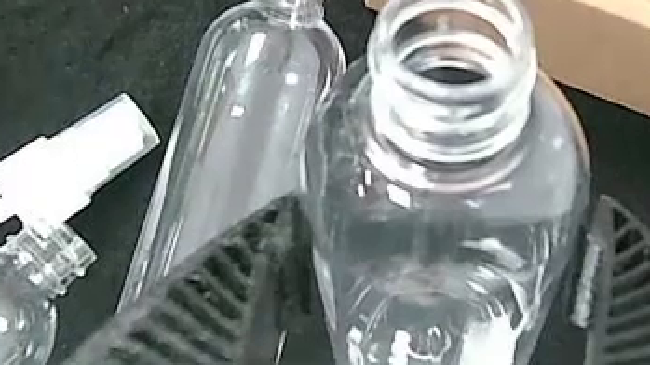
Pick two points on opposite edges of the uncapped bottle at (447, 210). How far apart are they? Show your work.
Actual span ≈ 4.1 cm
Edge pixels: (308, 210), (585, 210)
Span in pixels = 585 − 308 = 277 px
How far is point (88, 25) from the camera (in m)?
0.245
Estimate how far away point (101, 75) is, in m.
0.243
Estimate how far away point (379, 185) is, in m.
0.115
